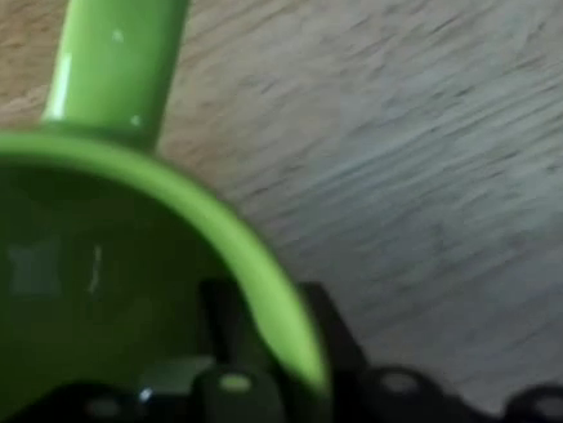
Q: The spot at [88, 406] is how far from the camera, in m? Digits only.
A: 0.12
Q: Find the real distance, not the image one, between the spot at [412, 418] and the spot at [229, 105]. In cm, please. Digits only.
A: 16
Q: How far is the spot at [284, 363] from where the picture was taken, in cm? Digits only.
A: 14
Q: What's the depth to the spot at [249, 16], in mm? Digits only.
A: 265
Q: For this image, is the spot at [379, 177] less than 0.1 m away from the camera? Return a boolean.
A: False
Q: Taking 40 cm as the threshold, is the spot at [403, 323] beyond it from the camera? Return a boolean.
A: False
